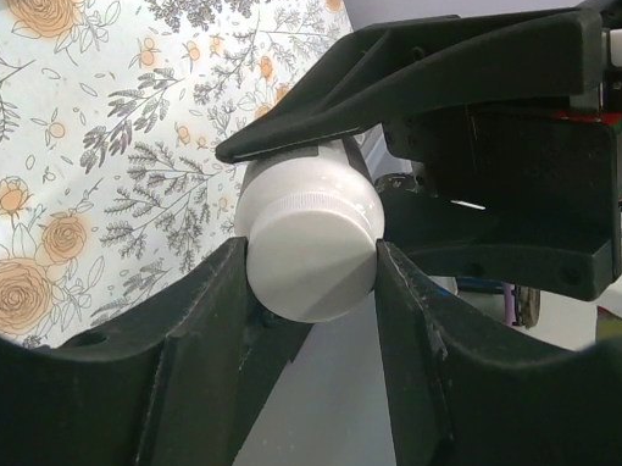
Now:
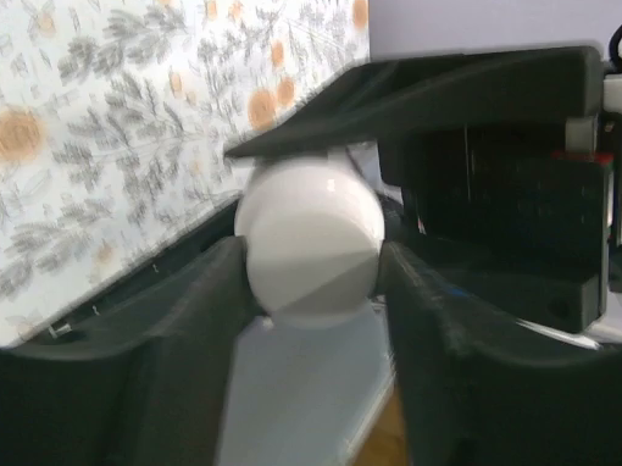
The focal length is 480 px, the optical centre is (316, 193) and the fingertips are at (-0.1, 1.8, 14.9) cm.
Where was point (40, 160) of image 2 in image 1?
[92, 250]
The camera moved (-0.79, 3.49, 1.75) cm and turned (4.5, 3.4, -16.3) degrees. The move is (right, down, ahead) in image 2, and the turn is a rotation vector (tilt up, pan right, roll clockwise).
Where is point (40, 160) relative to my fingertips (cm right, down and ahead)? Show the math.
Match in image 1: (92, 250)
Lens distortion: small
Corrected for the turn = (92, 250) rotated by (-4.5, -3.4, 16.3) degrees = (42, 218)
Disparity in y = 218 - 160 = 58 px
Pixels from centre = 218 - 193 = 25 px
Depth = (focal length * move down - pixels from centre * move ahead) / disparity = (480 * 3.49 - 25 * 1.75) / 58 = (1675.2 - 43.75) / 58 = 1631.45 / 58 = 28.1 cm
Right of the camera = (x - centre x) * depth / focal length = (40 - 316) * 28.1 / 480 = -16.2 cm
Down from the camera = (y - centre y) * depth / focal length = (160 - 193) * 28.1 / 480 = -1.9 cm
From the fingertips = (right, down, depth) - fingertips = (-16.2, -1.9, 28.1) - (-0.1, 1.8, 14.9) = (-16.1, -3.7, 13.2) cm
Would the fingertips close on that exact spot? no
